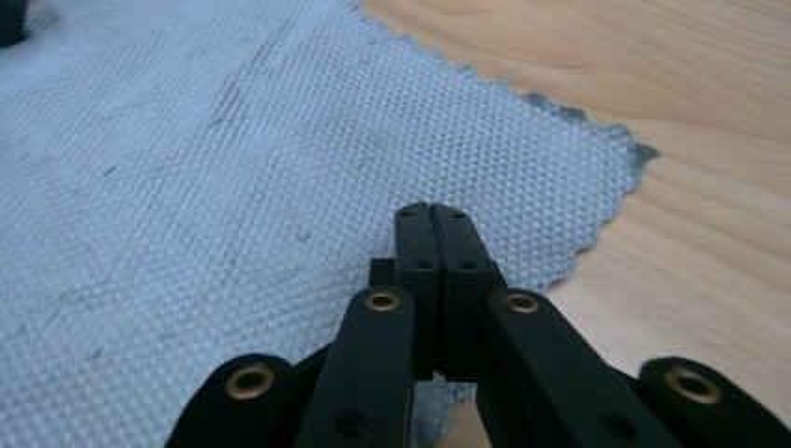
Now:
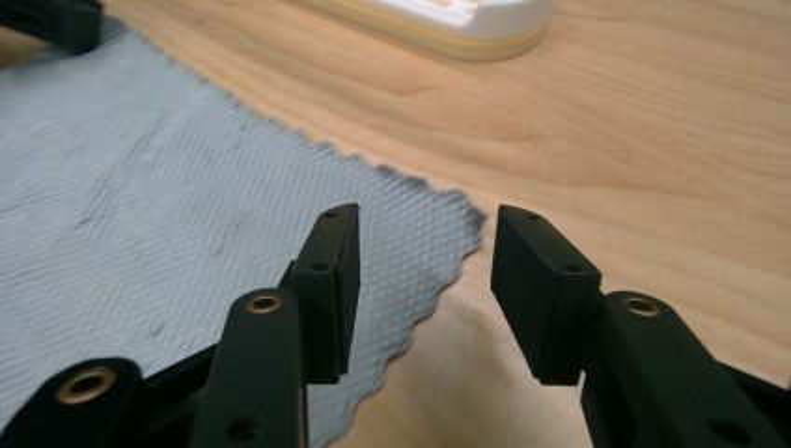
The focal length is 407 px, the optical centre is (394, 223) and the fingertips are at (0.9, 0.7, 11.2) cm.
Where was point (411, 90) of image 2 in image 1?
[461, 11]
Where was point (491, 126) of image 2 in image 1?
[545, 52]
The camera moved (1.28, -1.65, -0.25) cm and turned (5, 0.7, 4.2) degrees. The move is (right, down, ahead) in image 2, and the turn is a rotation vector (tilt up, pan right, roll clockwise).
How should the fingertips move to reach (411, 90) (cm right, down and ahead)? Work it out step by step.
Same point in image 1: (461, 11)
Lens distortion: small
Corrected for the turn = (461, 11) rotated by (-5, -0.7, -4.2) degrees = (440, 51)
Parallax in y = 51 - 90 = -39 px
Pixels from centre = 51 - 223 = -172 px
Depth = (focal length * move down - pixels from centre * move ahead) / parallax = (407 * (-1.65) - (-172) * (-0.25)) / (-39) = (-671.55 - 43) / (-39) = -714.55 / (-39) = 18.3 cm
Right of the camera = (x - centre x) * depth / focal length = (411 - 394) * 18.3 / 407 = 0.8 cm
Down from the camera = (y - centre y) * depth / focal length = (90 - 223) * 18.3 / 407 = -6.0 cm
Offset = (right, down, depth) - fingertips = (0.8, -6.0, 18.3) - (0.9, 0.7, 11.2) = (-0.1, -6.7, 7.1) cm
Between the fingers? no
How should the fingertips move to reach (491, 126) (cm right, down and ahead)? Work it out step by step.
Same point in image 1: (545, 52)
Lens distortion: small
Corrected for the turn = (545, 52) rotated by (-5, -0.7, -4.2) degrees = (523, 83)
Parallax in y = 83 - 126 = -43 px
Pixels from centre = 83 - 223 = -140 px
Depth = (focal length * move down - pixels from centre * move ahead) / parallax = (407 * (-1.65) - (-140) * (-0.25)) / (-43) = (-671.55 - 35) / (-43) = -706.55 / (-43) = 16.4 cm
Right of the camera = (x - centre x) * depth / focal length = (491 - 394) * 16.4 / 407 = 3.9 cm
Down from the camera = (y - centre y) * depth / focal length = (126 - 223) * 16.4 / 407 = -3.9 cm
Offset = (right, down, depth) - fingertips = (3.9, -3.9, 16.4) - (0.9, 0.7, 11.2) = (3.0, -4.6, 5.2) cm
Between the fingers? no
